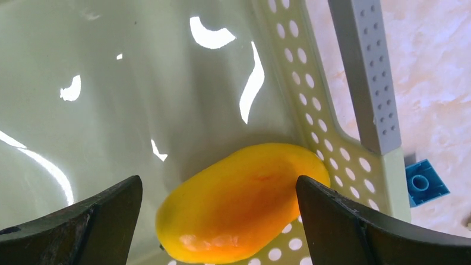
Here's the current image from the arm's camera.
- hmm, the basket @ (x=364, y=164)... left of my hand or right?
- right
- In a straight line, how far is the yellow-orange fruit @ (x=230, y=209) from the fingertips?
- 0.019 meters
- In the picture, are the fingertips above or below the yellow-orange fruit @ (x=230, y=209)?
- above
